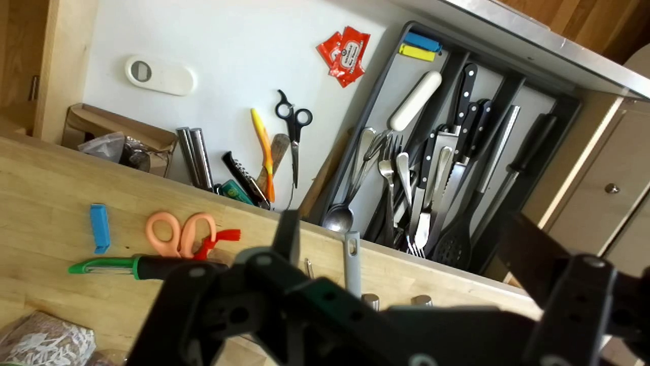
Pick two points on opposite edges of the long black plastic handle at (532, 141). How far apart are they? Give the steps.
Actual span: about 10.9 cm
Opposite edges: (514, 170), (550, 115)
Span in the image = sqrt((550 - 514)^2 + (170 - 115)^2) = 66 px
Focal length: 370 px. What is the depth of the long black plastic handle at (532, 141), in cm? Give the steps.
Distance from the camera = focal length * actual span / span in the image = 370 * 10.9 / 66 = 61.1 cm
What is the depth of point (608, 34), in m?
1.236
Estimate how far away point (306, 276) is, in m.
0.103
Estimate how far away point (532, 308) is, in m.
0.567
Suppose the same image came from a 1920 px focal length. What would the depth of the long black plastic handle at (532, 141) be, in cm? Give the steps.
Distance from the camera = focal length * actual span / span in the image = 1920 * 10.9 / 66 = 317.1 cm
